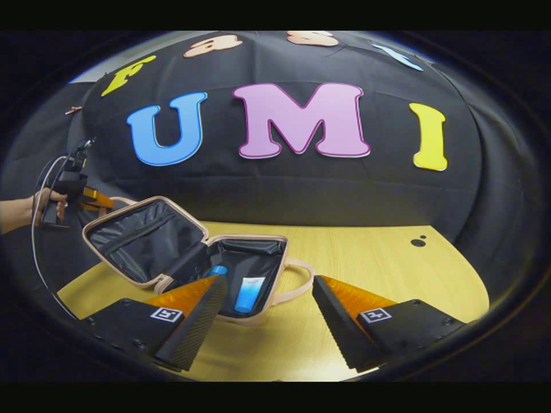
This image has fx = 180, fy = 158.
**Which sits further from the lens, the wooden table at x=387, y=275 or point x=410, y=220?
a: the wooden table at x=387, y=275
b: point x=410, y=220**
b

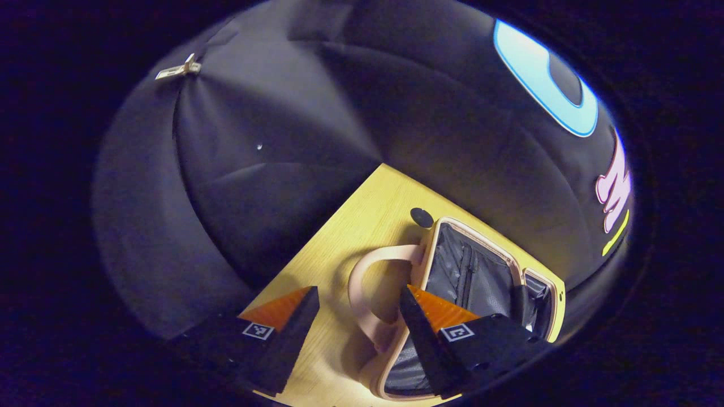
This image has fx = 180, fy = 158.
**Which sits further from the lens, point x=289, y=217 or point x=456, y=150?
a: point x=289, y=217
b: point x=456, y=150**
a

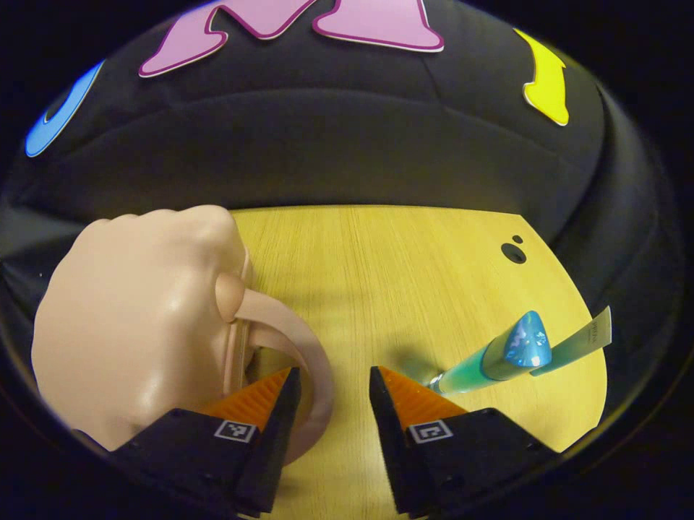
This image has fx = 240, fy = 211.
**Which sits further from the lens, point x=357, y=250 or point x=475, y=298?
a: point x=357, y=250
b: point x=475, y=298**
a

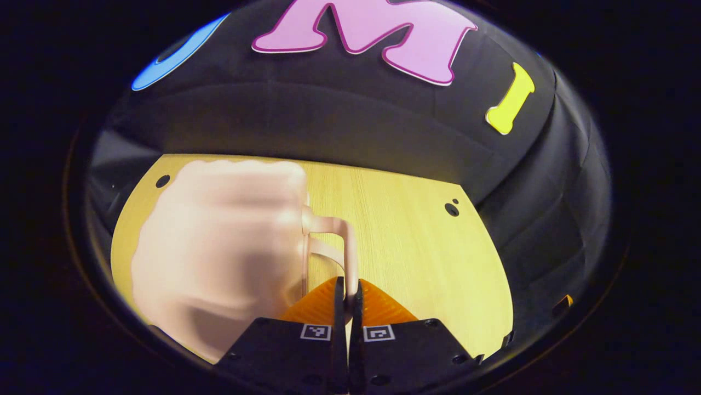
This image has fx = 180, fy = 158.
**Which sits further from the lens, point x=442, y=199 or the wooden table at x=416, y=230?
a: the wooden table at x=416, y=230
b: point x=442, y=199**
b

